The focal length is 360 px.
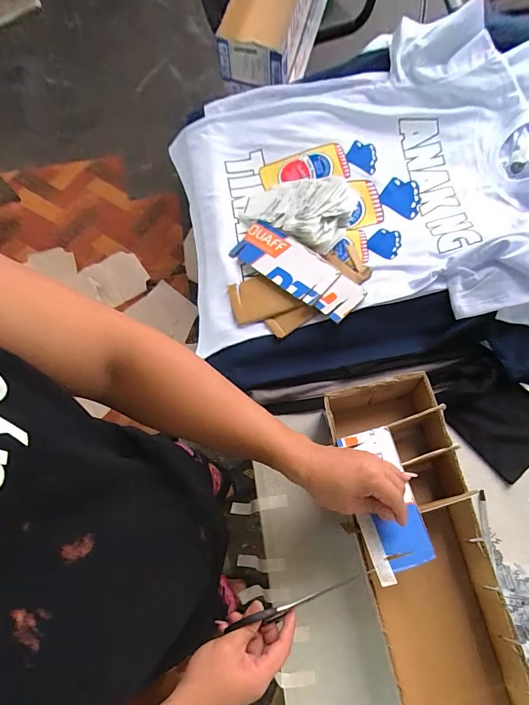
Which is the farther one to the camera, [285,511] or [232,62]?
[232,62]

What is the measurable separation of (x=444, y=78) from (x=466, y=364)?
0.498 meters

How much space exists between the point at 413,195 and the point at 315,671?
77.8 cm

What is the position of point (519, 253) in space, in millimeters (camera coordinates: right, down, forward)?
(369, -133, 518)

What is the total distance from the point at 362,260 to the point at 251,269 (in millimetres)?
181

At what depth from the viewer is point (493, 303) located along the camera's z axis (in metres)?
0.527

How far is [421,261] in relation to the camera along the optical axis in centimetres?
58.8

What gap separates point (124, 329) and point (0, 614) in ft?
0.696

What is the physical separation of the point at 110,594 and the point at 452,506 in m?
0.398

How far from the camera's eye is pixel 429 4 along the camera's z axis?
4.097 ft

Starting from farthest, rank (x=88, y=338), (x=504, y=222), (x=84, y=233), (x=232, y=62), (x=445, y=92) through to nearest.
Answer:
1. (x=84, y=233)
2. (x=232, y=62)
3. (x=445, y=92)
4. (x=504, y=222)
5. (x=88, y=338)

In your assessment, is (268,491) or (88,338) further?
(268,491)

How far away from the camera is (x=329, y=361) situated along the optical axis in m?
0.578

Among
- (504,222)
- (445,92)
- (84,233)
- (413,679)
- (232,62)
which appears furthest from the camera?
(84,233)

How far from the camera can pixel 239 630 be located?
33.8 cm

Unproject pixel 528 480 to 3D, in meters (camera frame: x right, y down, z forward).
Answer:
(0.406, 0.196, 0.471)

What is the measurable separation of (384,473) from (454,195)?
1.735 feet

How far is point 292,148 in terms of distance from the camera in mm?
757

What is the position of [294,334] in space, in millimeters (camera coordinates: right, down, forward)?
(54, -16, 584)

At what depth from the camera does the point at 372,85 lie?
74.6 centimetres

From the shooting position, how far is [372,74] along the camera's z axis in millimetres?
746

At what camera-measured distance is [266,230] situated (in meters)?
0.675

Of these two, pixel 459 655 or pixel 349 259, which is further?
pixel 349 259
